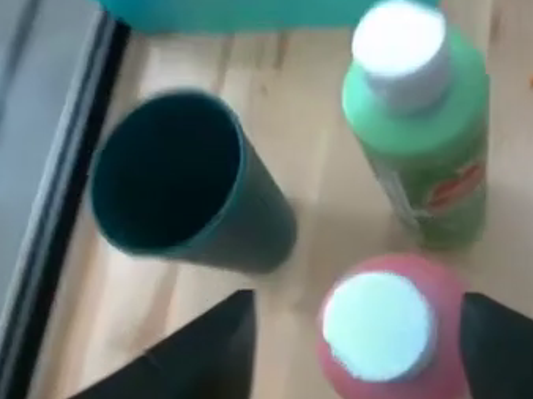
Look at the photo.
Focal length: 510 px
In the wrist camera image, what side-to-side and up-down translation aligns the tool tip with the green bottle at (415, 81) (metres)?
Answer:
The offset is 0.019 meters right and 0.047 meters up.
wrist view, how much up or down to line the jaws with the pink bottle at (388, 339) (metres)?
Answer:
It's 0.011 meters down.
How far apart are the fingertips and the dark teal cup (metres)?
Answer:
Around 0.211 meters to the dark teal cup.
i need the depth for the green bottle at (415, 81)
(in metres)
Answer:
Approximately 0.148 meters.
